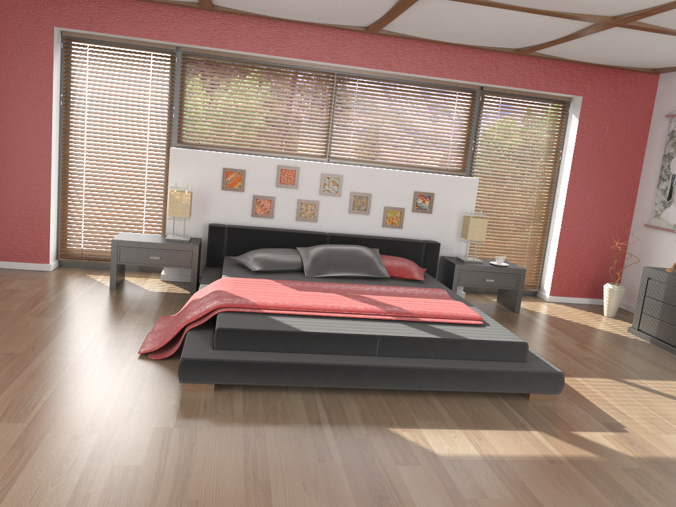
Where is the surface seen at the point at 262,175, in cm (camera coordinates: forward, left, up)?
(533, 69, 71)

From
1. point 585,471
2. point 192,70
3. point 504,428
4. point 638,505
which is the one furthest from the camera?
point 192,70

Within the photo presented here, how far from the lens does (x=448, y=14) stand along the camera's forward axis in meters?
4.16

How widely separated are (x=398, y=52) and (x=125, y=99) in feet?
8.30

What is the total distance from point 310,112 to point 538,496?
13.4ft

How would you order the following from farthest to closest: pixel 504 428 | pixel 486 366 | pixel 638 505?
pixel 486 366
pixel 504 428
pixel 638 505

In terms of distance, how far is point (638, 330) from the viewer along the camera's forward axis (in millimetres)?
5128

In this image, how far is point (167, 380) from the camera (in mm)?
3178

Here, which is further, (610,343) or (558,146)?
(558,146)

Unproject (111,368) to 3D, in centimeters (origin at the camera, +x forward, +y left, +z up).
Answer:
(327, 126, -64)

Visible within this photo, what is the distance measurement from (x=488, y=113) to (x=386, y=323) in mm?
3145

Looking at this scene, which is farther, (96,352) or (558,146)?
(558,146)

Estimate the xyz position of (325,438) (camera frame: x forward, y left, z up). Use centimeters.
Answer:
(272, 6, -86)

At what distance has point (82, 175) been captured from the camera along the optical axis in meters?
5.32

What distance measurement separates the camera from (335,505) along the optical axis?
221 cm

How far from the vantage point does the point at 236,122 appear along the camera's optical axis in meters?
5.53

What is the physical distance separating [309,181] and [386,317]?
2123 millimetres

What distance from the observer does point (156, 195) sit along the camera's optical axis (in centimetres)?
548

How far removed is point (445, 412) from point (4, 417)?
2.13 metres

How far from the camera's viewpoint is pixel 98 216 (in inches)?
214

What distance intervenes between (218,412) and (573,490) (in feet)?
5.41

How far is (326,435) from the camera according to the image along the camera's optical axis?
2751 mm

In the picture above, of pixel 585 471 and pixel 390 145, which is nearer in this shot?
pixel 585 471
